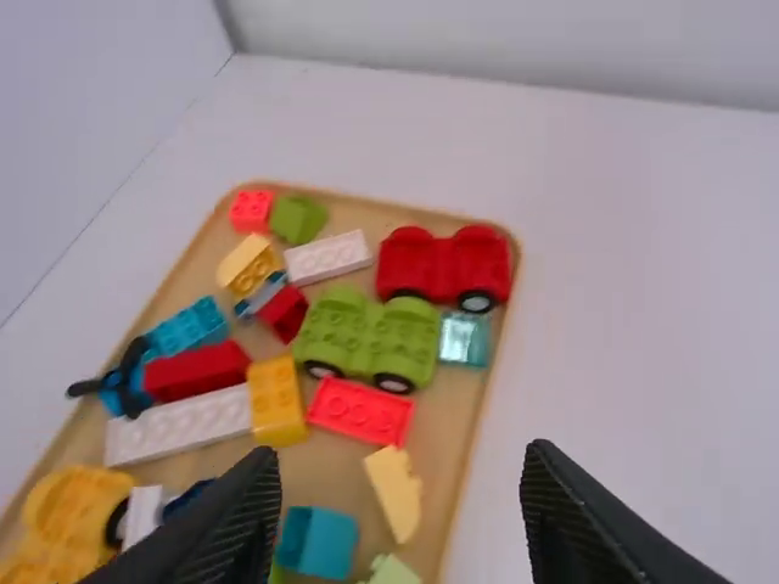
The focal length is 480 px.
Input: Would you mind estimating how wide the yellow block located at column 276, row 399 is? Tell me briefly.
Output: Somewhere near 0.03 m.
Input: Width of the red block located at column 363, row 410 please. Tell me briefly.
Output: About 0.03 m across.
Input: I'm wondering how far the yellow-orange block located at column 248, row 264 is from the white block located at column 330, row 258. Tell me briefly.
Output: 0.06 m or so.
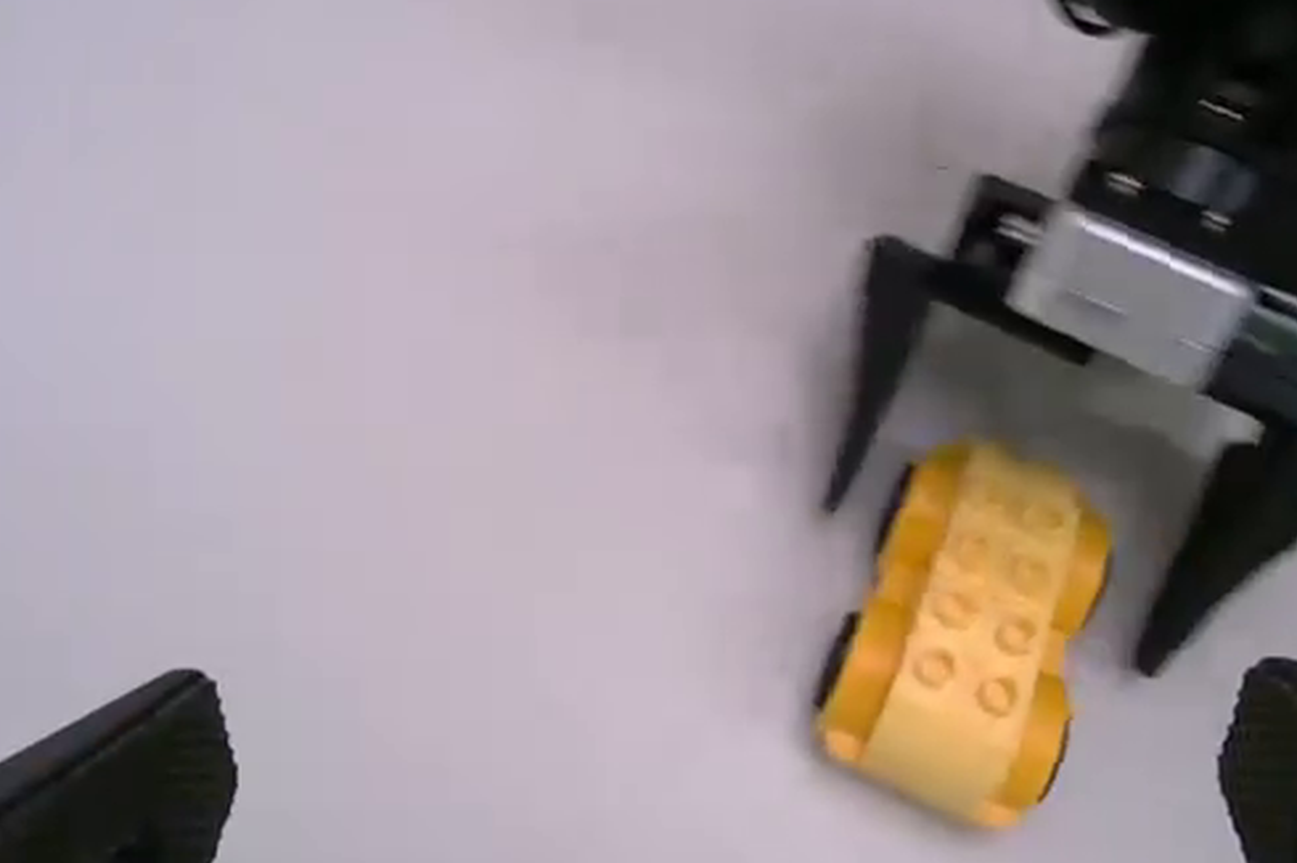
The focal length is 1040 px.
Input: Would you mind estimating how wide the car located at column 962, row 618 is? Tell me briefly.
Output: Somewhere near 0.05 m.
